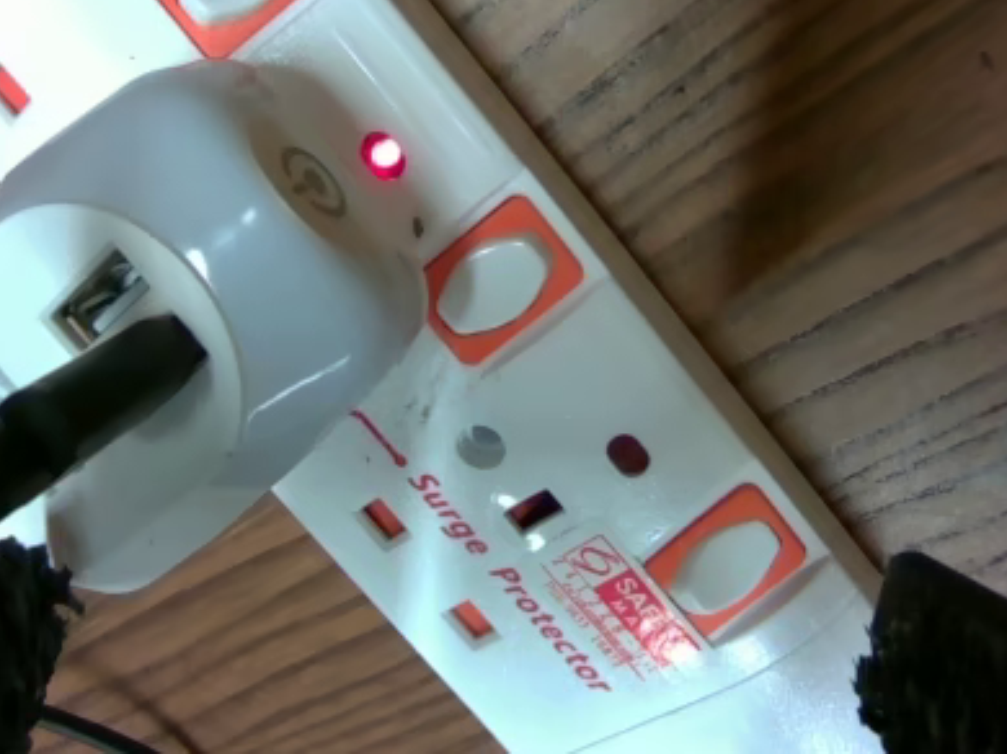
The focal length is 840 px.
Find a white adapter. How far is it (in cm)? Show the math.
Location: (184, 213)
Edges: (11, 171), (290, 469)
Span in the image = √((290 - 11)² + (469 - 171)²) = 408 px
True span ≈ 4.6 cm
Distance from the camera = focal length · true span / span in the image = 840 · 4.6 / 408 = 9.5 cm
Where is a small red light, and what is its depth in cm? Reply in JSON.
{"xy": [380, 148], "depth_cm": 11.4}
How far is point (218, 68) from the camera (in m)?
0.097
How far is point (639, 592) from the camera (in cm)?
12.8
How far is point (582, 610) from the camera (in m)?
0.131
